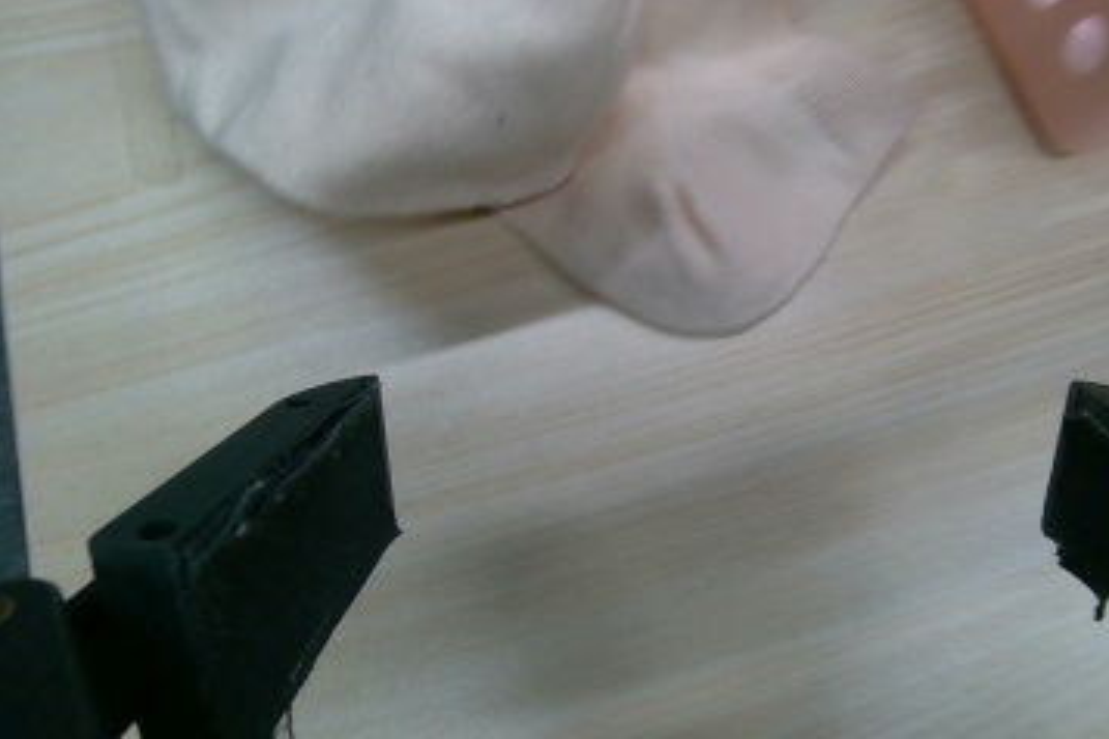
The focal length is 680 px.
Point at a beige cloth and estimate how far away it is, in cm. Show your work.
Pixel: (672, 131)
Endpoints: (237, 164), (880, 164)
Apparent size = 880 − 237 = 643 px
Physical size ≈ 13.2 cm
Depth = focal length × physical size ÷ apparent size = 680 × 13.2 ÷ 643 = 14.0 cm
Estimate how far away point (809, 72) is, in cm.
14.8
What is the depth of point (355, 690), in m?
0.118
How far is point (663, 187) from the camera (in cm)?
14.1
